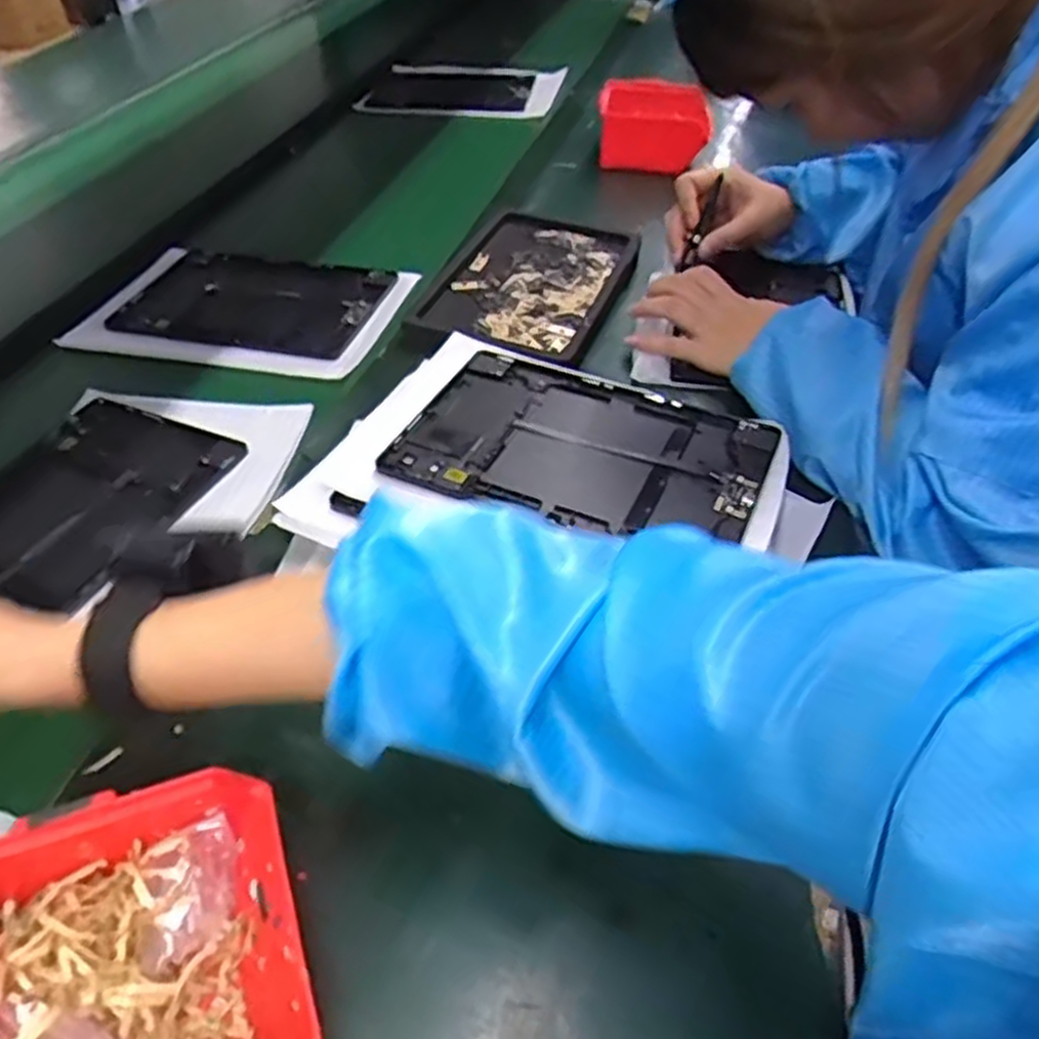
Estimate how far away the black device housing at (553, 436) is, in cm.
56.3
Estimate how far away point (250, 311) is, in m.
0.781
